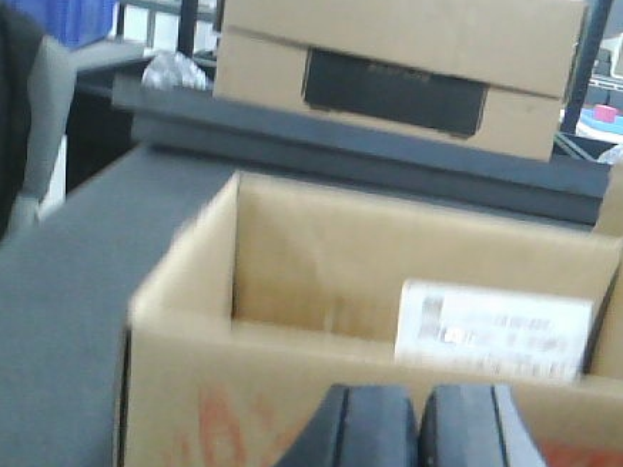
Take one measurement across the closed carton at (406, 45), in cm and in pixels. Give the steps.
True size ≈ 48.1 cm
Endpoints: (221, 7), (568, 78)
Apparent size = √((568 - 221)² + (78 - 7)²) = 354 px
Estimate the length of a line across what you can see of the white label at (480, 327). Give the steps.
True size ≈ 10.5 cm
Endpoints: (398, 317), (590, 342)
Apparent size = √((590 - 398)² + (342 - 317)²) = 194 px
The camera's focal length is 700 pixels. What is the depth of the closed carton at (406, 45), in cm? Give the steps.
Depth = focal length · true size / apparent size = 700 · 48.1 / 354 = 95.1 cm
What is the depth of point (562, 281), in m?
0.365
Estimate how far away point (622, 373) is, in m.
0.342
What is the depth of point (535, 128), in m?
0.992
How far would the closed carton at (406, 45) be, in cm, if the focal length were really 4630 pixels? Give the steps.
Depth = focal length · true size / apparent size = 4630 · 48.1 / 354 = 629.1 cm
